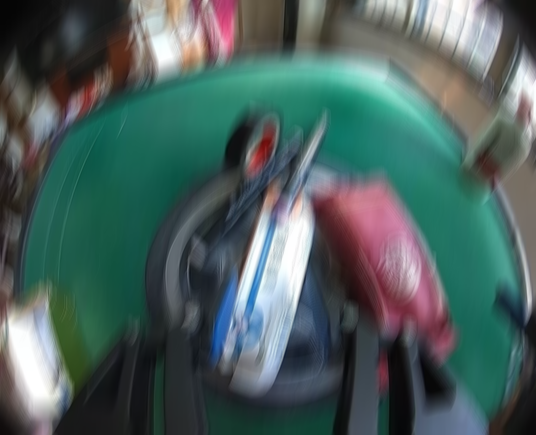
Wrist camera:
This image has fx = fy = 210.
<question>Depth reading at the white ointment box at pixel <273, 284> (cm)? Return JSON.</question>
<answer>{"answer_cm": 13}</answer>
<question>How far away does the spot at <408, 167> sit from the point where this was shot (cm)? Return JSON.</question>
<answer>{"answer_cm": 20}</answer>
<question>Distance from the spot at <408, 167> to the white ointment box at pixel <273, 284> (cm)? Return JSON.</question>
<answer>{"answer_cm": 21}</answer>
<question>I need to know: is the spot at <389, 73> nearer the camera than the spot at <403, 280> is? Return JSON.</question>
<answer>{"answer": false}</answer>
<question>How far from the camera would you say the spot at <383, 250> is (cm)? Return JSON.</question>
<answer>{"answer_cm": 13}</answer>
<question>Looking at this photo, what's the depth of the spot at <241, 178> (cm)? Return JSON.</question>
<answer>{"answer_cm": 16}</answer>
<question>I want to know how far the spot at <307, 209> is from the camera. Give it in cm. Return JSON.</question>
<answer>{"answer_cm": 16}</answer>
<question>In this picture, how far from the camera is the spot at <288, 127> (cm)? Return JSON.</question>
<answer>{"answer_cm": 22}</answer>
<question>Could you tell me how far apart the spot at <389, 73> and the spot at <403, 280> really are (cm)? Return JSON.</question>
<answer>{"answer_cm": 52}</answer>
